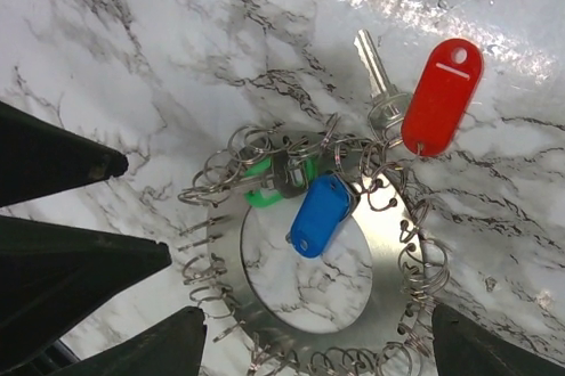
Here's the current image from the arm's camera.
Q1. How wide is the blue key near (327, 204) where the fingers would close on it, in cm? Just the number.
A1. 2.2

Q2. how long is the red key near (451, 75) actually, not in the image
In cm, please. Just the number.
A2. 4.8

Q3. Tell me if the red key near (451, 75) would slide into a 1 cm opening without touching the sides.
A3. No.

